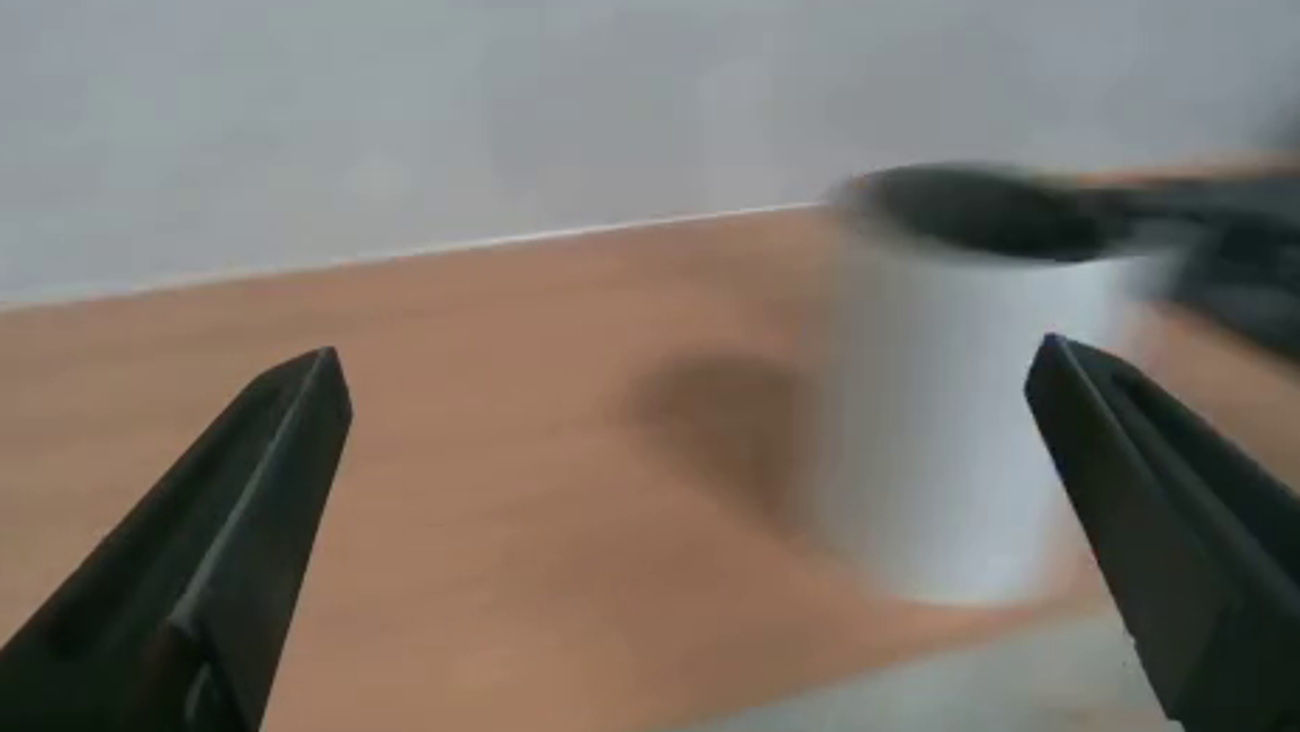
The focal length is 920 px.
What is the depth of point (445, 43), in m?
0.810
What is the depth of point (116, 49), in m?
0.727
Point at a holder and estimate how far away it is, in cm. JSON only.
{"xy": [949, 378], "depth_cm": 42.5}
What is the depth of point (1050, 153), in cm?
112.3
